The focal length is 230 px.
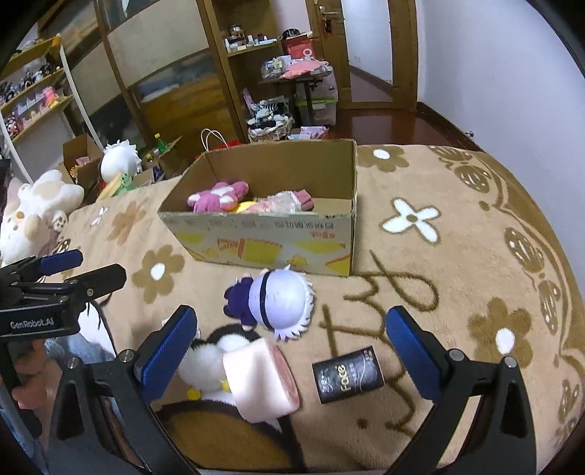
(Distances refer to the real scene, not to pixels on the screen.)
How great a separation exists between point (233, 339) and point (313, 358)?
0.325 feet

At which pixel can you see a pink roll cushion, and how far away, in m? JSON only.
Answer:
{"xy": [261, 380], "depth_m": 0.171}

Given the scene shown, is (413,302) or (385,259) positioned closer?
(413,302)

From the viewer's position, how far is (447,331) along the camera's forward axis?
0.645ft

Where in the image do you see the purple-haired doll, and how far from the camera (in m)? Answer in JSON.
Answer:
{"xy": [282, 303], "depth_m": 0.221}

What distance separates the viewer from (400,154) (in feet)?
1.319

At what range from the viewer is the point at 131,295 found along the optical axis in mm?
310

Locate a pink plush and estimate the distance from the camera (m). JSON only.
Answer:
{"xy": [216, 196], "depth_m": 0.298}

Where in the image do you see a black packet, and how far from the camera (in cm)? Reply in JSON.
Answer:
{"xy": [347, 375], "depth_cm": 18.2}

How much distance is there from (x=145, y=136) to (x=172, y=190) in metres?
1.446

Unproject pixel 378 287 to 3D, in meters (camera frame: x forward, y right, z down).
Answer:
(0.251, 0.103, 0.054)

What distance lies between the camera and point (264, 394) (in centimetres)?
16.3

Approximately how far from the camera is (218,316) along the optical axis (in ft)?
0.886

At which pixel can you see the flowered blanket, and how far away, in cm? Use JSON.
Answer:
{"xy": [457, 234], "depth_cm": 26.0}

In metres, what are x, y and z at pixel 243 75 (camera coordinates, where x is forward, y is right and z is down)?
(1.136, -0.310, -1.076)

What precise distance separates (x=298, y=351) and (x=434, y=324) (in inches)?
6.20

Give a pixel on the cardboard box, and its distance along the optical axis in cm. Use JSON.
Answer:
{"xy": [263, 249], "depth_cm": 26.2}

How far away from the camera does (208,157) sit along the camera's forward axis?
1.102 ft

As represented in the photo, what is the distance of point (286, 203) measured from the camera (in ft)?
0.963

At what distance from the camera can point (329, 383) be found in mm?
183

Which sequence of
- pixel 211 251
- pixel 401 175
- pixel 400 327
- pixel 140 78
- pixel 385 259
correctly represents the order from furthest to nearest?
pixel 140 78
pixel 401 175
pixel 211 251
pixel 385 259
pixel 400 327

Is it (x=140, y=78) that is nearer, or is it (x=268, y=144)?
(x=268, y=144)

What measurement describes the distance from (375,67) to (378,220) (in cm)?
196.5
